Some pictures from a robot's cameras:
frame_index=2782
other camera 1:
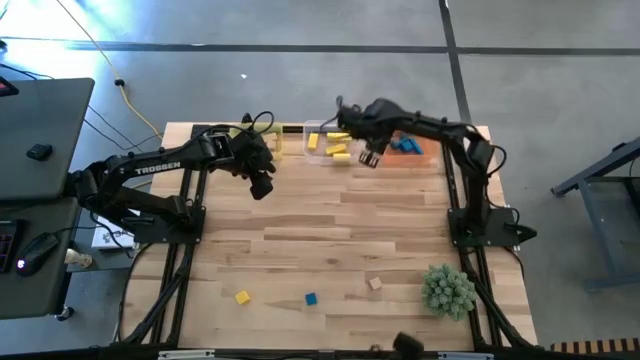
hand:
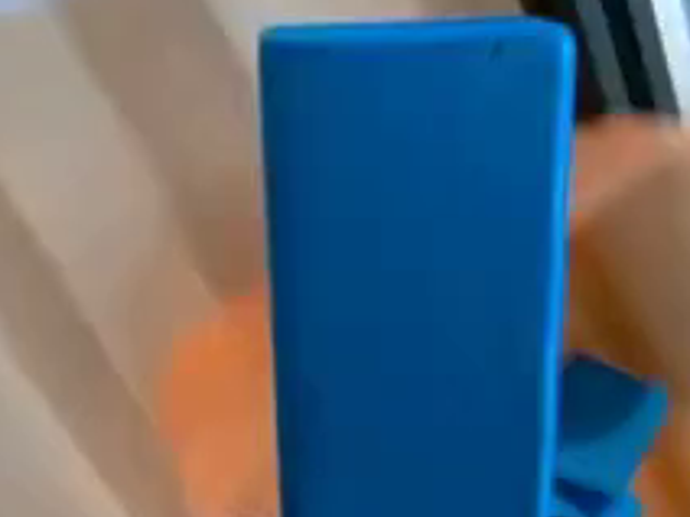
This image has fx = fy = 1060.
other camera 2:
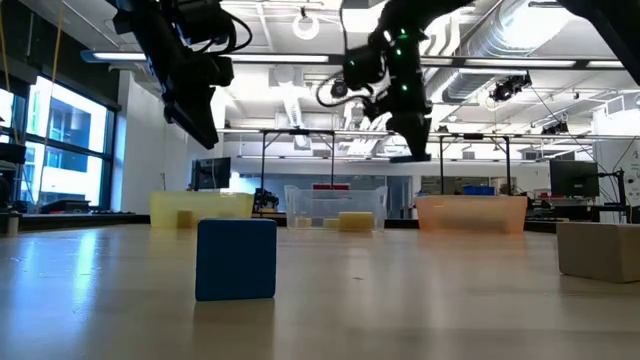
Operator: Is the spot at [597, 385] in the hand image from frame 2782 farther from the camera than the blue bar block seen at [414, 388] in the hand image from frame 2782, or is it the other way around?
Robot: the spot at [597, 385] in the hand image from frame 2782
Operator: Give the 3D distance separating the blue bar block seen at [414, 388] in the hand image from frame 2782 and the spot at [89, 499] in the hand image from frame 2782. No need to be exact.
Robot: 173 millimeters
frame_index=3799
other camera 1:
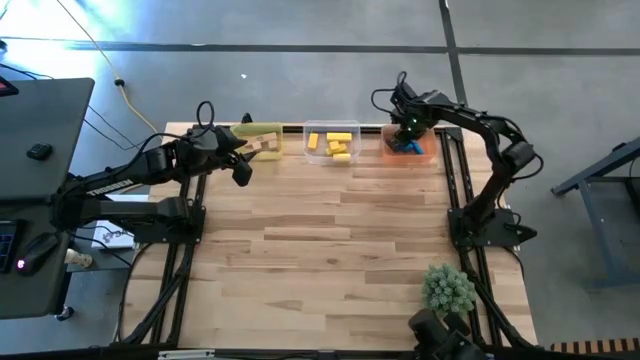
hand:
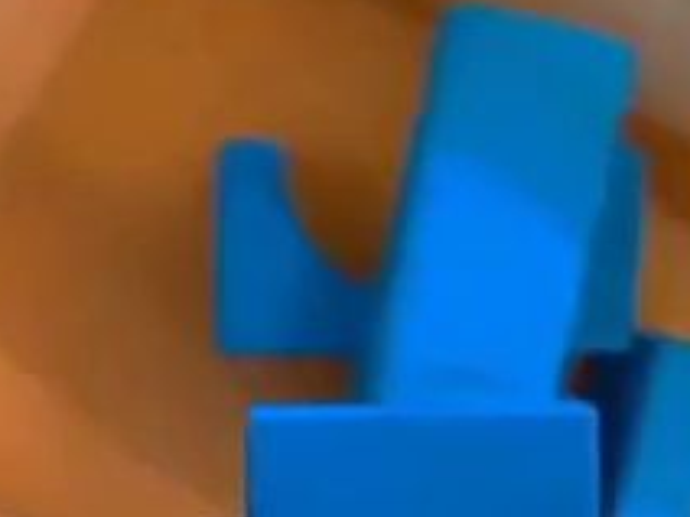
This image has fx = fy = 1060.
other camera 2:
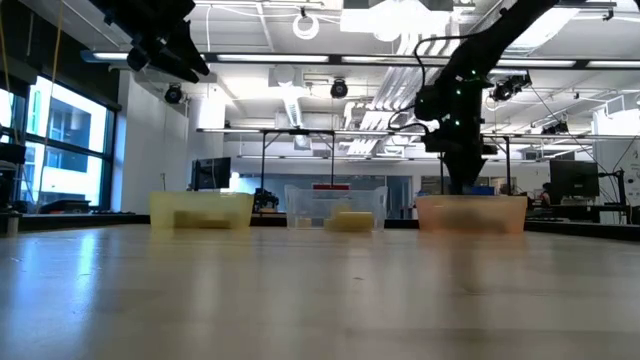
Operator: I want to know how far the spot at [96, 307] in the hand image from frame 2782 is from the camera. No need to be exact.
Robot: 228 millimeters
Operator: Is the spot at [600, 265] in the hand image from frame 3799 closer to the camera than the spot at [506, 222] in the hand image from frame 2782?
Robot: nope
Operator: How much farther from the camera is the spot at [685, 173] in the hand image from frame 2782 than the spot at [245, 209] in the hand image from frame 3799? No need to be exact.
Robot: 75 millimeters
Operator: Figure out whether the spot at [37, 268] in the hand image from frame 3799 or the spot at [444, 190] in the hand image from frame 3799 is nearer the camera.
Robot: the spot at [444, 190] in the hand image from frame 3799
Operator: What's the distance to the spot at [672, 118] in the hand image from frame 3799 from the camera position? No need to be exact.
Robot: 161 millimeters
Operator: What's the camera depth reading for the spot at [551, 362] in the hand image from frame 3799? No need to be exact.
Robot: 141 millimeters
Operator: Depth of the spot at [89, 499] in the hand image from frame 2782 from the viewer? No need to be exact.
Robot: 238 millimeters
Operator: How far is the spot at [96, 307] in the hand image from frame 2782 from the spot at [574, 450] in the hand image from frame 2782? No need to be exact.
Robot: 123 millimeters
